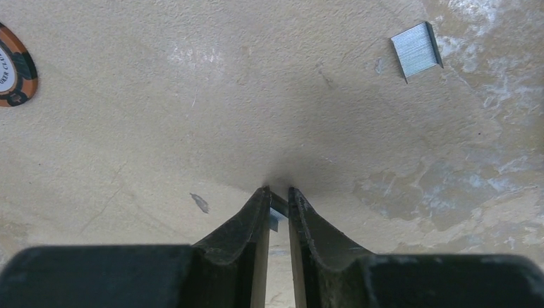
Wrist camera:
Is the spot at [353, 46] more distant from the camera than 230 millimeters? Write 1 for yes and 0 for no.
0
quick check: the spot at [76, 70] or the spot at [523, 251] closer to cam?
the spot at [76, 70]
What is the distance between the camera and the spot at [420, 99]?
116 millimeters
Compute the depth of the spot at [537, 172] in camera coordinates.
128 millimeters
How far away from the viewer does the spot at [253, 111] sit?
127 millimeters
